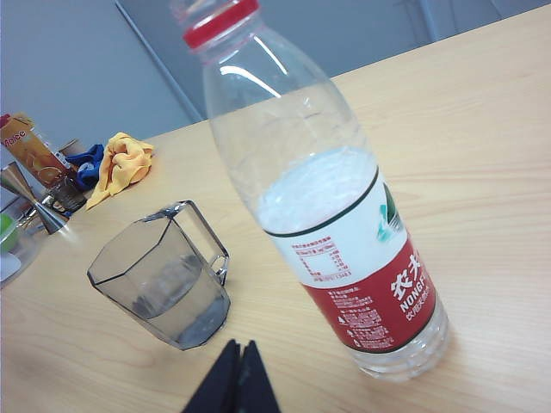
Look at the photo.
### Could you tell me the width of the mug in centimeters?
12.2 cm

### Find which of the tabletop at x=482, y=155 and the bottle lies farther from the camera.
the tabletop

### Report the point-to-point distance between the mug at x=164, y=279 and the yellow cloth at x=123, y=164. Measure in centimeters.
60.5 cm

